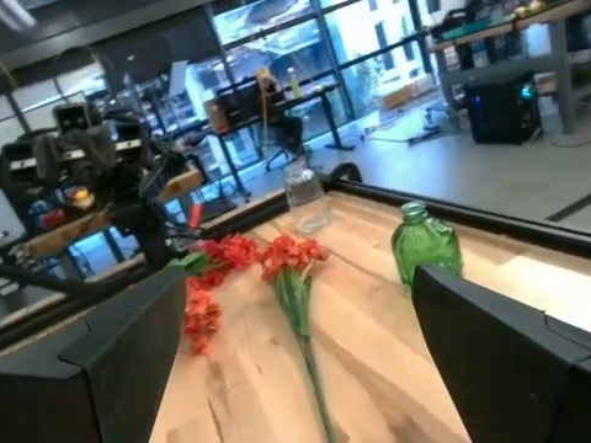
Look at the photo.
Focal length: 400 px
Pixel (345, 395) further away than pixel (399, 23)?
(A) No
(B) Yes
(A)
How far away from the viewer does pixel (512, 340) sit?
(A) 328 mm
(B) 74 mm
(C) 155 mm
(B)
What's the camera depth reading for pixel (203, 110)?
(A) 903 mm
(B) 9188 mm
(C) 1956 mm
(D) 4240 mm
(D)
